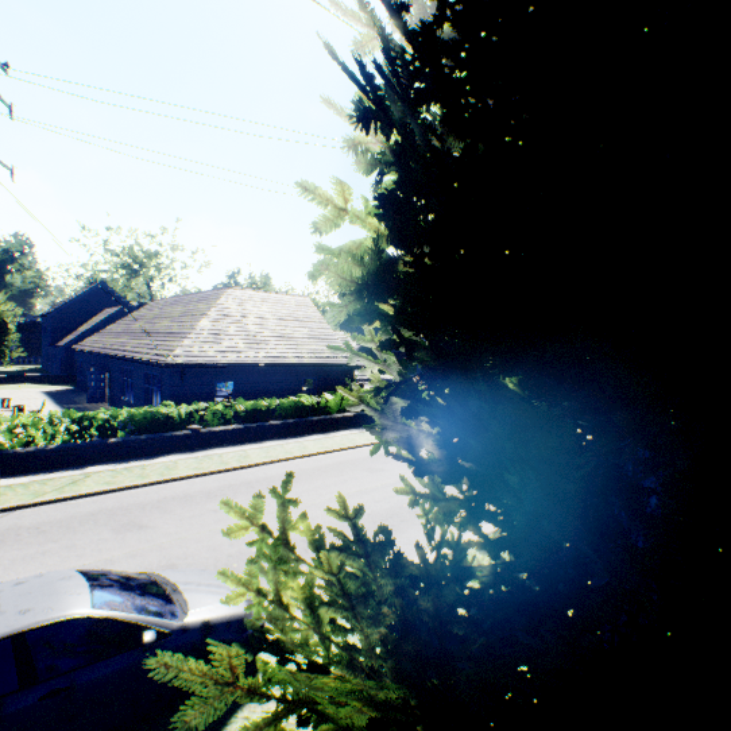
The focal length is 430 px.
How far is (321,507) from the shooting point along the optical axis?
12035 mm

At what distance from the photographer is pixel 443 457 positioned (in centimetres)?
265

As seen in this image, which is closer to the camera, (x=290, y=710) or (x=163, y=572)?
(x=290, y=710)

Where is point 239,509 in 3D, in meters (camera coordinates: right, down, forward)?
(-0.87, 1.00, 3.00)

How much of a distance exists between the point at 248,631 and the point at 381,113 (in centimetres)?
634

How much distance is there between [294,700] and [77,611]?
4020 millimetres

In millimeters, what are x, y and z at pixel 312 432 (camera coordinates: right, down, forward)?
(-2635, 3391, 21749)

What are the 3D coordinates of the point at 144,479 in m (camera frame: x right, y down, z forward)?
(-6.94, 3.63, 13.91)

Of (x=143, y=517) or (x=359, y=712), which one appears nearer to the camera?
(x=359, y=712)

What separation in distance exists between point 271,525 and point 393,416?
355 inches

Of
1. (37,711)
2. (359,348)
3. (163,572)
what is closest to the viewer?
(37,711)

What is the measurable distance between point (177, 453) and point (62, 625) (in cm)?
1317

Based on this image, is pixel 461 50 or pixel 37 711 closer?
pixel 461 50

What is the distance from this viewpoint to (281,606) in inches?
100

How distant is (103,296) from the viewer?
180ft

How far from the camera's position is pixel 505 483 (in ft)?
8.01

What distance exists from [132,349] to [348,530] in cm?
2044

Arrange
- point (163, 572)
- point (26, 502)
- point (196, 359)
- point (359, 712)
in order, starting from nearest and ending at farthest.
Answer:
point (359, 712), point (163, 572), point (26, 502), point (196, 359)

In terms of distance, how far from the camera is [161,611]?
532 centimetres

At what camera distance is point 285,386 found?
24.1 meters

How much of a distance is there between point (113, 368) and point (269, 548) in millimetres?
29826

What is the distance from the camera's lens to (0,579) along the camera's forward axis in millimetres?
8276

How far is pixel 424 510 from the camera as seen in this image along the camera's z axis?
16.4ft
